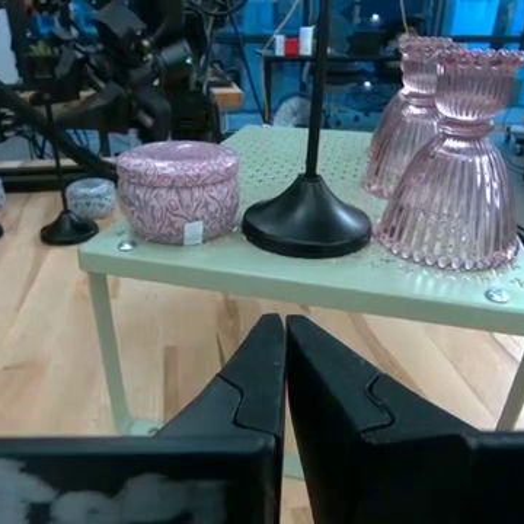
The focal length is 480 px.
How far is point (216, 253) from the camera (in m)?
0.23
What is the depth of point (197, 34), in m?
0.60
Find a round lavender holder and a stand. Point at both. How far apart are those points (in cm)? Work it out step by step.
Round lavender holder: at (178, 175), depth: about 21.5 cm
Stand: at (300, 224), depth: about 22.9 cm
Gap in the image plane: about 6.0 cm
Depth gap = 22.9 - 21.5 = 1.4 cm
Distance = sqrt(gap in the image plane^2 + depth gap^2) = sqrt(6.0^2 + 1.4^2) = 6.2 cm
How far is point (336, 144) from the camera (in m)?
0.43
